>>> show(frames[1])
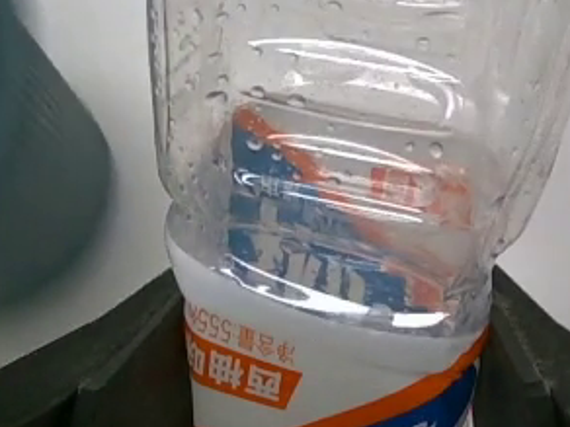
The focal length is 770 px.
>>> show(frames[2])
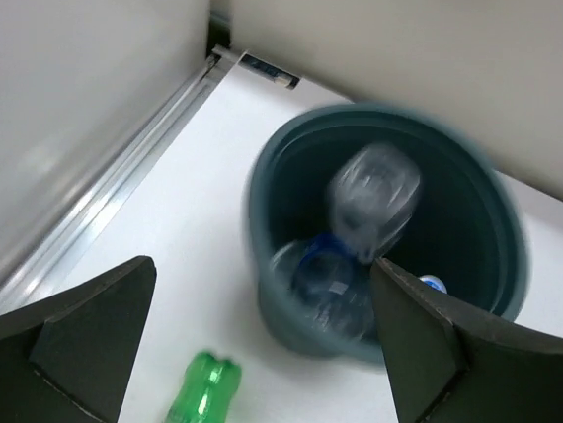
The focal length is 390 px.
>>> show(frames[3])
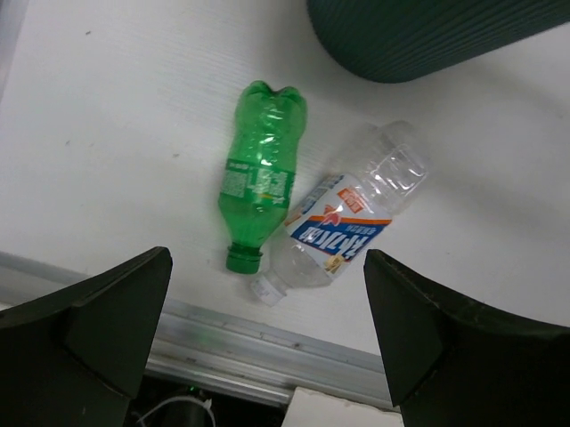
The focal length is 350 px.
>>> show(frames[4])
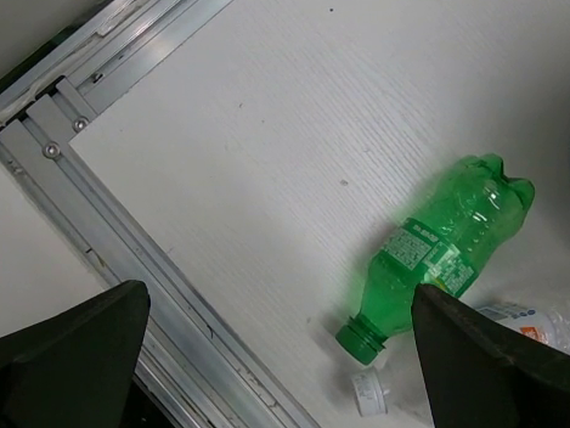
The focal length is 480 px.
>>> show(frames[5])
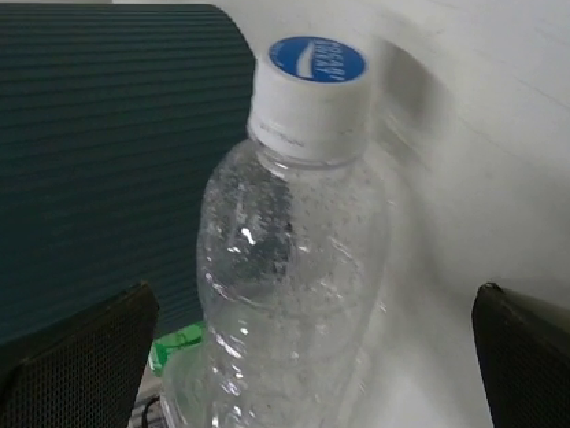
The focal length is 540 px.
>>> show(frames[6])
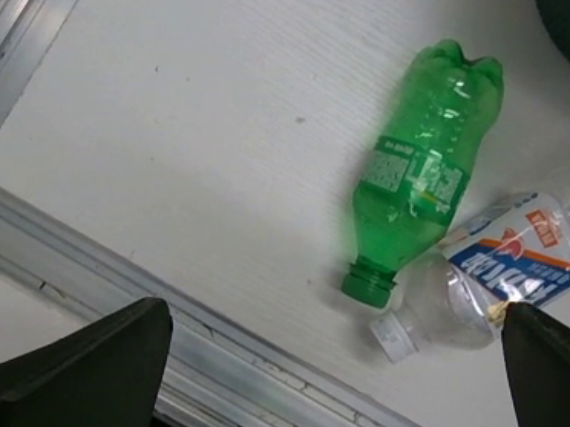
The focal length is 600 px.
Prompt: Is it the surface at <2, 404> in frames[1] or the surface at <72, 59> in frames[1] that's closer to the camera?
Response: the surface at <2, 404> in frames[1]

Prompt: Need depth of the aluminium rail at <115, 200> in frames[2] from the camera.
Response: 546 millimeters

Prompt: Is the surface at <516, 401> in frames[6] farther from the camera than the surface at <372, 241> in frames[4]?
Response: no

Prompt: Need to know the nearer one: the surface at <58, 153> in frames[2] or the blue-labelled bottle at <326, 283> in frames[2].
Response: the blue-labelled bottle at <326, 283> in frames[2]

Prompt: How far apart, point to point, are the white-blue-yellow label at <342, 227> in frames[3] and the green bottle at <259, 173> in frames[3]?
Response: 80 millimeters

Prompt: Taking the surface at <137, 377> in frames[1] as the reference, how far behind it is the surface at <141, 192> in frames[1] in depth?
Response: 434 millimeters

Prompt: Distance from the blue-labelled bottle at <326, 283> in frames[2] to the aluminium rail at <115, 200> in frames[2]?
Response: 347 millimeters

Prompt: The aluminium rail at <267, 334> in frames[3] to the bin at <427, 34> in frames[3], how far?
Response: 293 millimeters

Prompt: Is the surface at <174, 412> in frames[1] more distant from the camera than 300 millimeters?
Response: no

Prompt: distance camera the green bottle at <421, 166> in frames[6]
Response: 331 millimeters

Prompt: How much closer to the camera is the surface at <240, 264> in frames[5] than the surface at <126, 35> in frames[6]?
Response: 224 millimeters

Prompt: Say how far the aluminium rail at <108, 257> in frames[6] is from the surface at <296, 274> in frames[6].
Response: 121 millimeters

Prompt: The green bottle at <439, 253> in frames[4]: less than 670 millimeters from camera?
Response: yes

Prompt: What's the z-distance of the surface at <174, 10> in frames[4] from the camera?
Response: 372 millimeters

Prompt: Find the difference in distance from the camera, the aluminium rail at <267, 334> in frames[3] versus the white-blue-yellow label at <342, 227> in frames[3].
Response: 74 millimeters

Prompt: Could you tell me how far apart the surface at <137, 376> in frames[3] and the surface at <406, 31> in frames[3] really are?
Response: 231 millimeters

